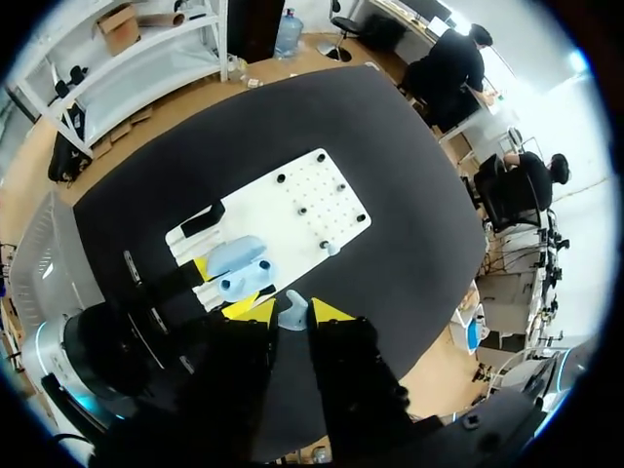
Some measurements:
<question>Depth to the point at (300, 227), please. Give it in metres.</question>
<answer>0.310 metres</answer>
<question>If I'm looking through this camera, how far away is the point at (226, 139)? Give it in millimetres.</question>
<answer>311 millimetres</answer>
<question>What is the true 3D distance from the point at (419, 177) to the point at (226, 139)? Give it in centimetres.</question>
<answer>40.6 centimetres</answer>
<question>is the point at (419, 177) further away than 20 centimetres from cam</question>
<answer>yes</answer>
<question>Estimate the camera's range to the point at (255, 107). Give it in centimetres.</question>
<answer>33.6 centimetres</answer>
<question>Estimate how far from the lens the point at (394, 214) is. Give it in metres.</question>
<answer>0.363 metres</answer>
